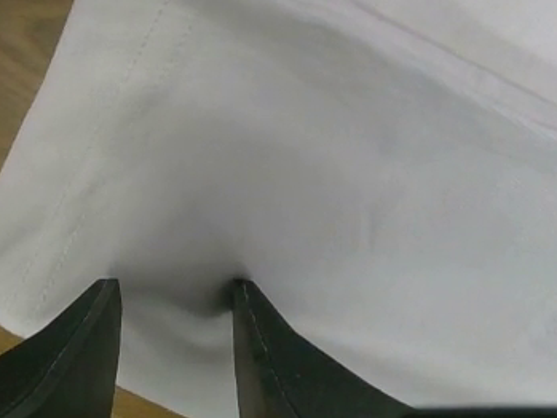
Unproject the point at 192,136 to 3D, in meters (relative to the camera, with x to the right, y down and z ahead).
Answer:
(-0.019, -0.016, 0.138)

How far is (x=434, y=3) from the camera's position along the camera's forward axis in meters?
0.124

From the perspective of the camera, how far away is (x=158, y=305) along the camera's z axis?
0.156m

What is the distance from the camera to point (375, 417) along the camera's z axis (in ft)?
0.243

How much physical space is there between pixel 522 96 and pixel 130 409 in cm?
12.5

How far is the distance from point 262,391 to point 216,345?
77 mm

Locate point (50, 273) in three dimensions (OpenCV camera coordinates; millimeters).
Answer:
(-58, 17, 154)

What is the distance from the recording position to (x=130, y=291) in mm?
154

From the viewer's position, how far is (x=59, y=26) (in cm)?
13.1

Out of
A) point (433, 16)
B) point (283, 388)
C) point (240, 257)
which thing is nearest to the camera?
point (283, 388)

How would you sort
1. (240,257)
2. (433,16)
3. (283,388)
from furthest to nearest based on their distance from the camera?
(240,257) → (433,16) → (283,388)

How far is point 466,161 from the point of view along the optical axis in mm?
136

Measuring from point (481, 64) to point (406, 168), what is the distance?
25mm

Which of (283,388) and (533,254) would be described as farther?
(533,254)

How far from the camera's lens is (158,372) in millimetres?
163

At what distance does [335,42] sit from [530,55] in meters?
0.037

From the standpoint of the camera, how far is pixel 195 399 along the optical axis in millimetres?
167

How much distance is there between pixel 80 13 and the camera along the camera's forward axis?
5.09 inches

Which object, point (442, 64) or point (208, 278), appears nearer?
point (442, 64)

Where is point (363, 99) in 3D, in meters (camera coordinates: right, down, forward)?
(0.017, -0.022, 0.132)

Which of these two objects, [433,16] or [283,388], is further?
[433,16]

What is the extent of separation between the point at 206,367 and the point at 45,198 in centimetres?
6.0
